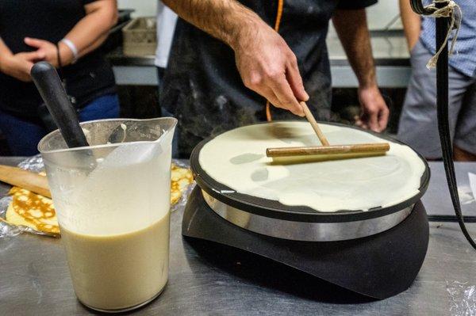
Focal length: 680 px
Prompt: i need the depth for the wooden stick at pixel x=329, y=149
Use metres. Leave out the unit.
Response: 1.152

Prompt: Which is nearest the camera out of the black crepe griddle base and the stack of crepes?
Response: black crepe griddle base

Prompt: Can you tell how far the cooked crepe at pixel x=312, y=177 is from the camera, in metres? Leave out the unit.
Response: 1.107

